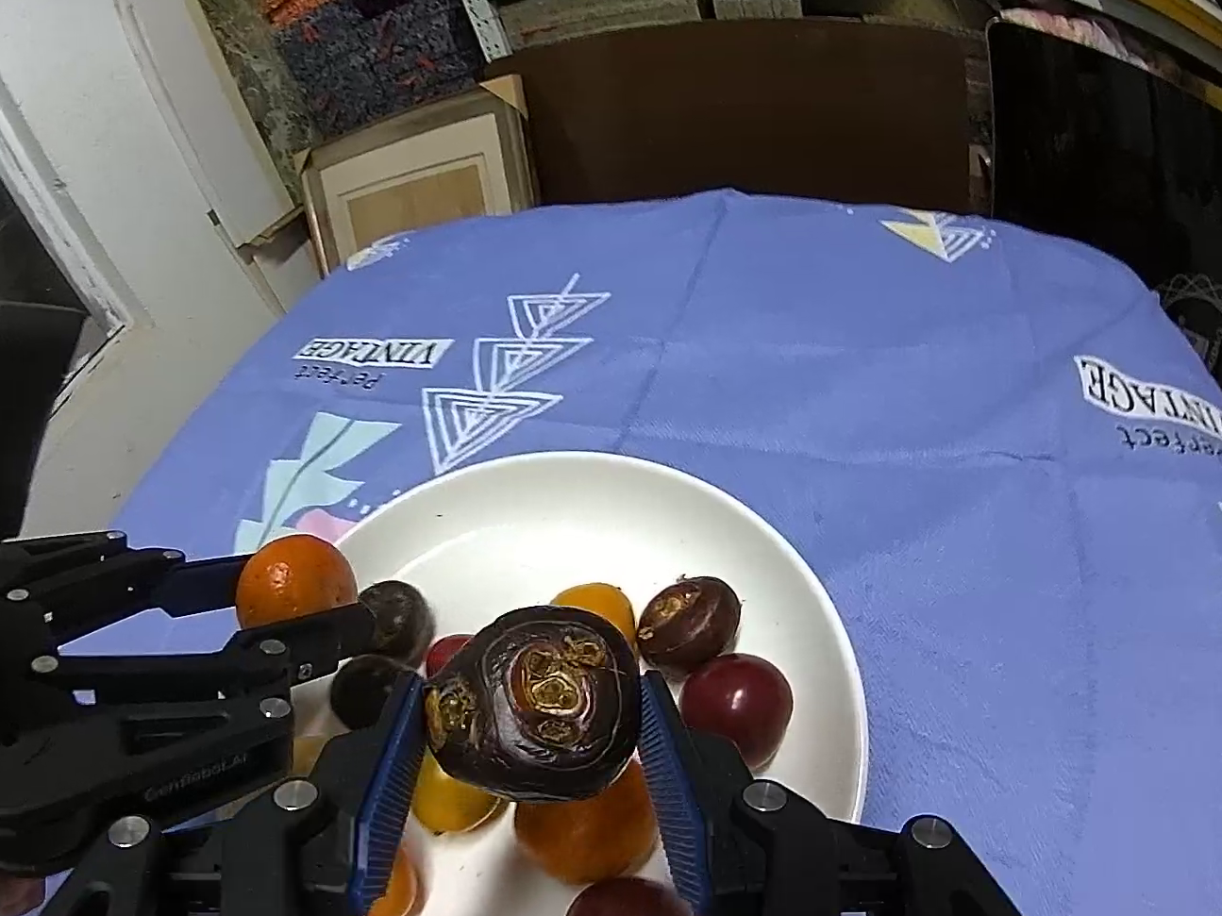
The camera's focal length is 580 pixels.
[request] In the image, should the cloth at pixel 1009,469 move up or down to reach the dark wrinkled fruit at pixel 531,711?
[reply] down
[request] If the cloth at pixel 1009,469 stays put, which way does the dark wrinkled fruit at pixel 531,711 go to reach it, right or left?
[reply] right
[request] In this wrist-camera image, is the cloth at pixel 1009,469 farther from the camera than the dark wrinkled fruit at pixel 531,711 or closer to it?
[reply] farther
[request] Can you confirm whether the dark wrinkled fruit at pixel 531,711 is narrower than 3 inches?
[reply] yes
[request] When the orange at pixel 295,574 is moved over to the dark wrinkled fruit at pixel 531,711, does it end up farther from the camera or closer to it?
[reply] closer
[request] Is the orange at pixel 295,574 positioned on the right or on the left of the dark wrinkled fruit at pixel 531,711, as seen in the image?
[reply] left
